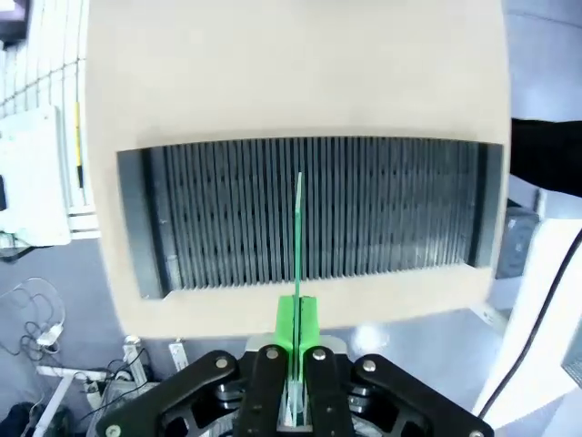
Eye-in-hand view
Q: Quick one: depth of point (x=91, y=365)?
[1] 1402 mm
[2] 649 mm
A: 1
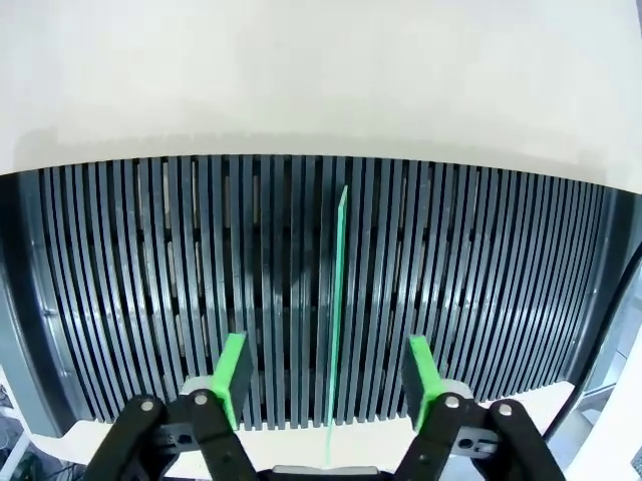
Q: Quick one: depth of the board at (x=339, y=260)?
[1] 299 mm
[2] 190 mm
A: 2
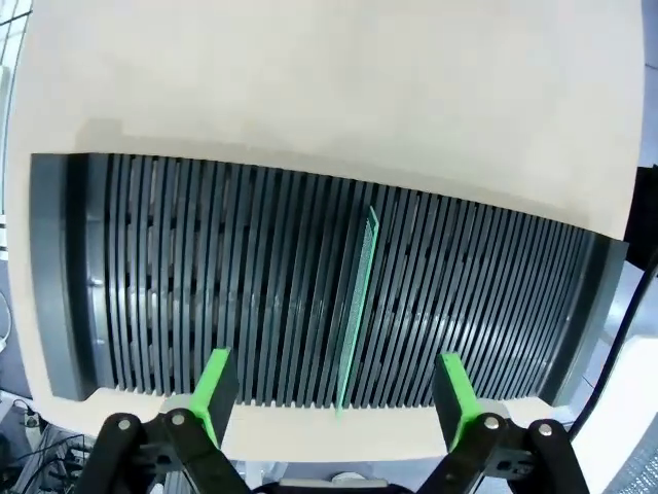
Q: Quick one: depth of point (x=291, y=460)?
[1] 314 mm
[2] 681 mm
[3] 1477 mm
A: 1
